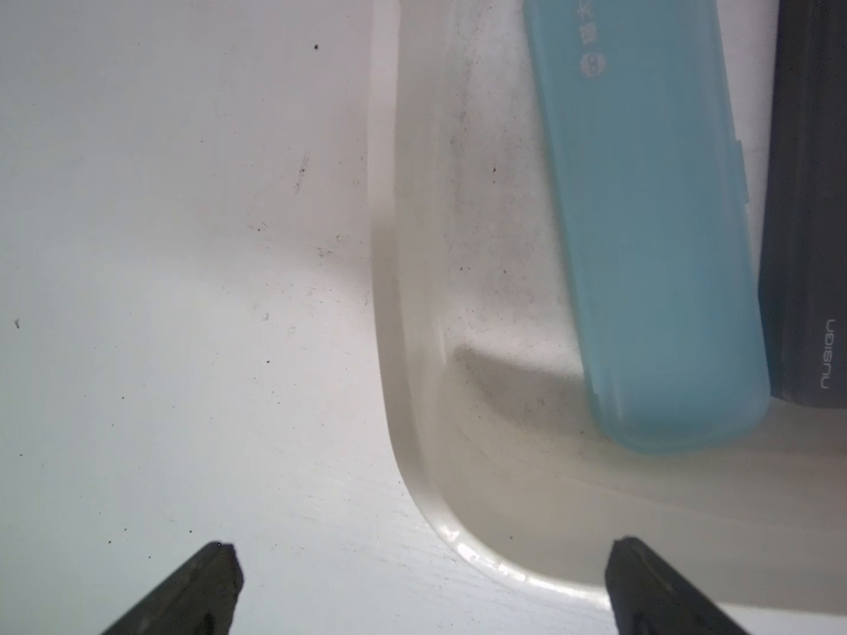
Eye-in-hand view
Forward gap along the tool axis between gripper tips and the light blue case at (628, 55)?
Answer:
14.1 centimeters
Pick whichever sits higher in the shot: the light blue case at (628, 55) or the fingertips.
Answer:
the light blue case at (628, 55)
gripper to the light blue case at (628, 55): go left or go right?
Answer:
right
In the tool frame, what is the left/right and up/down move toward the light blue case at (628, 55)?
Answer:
8.7 centimeters right / 11.3 centimeters up
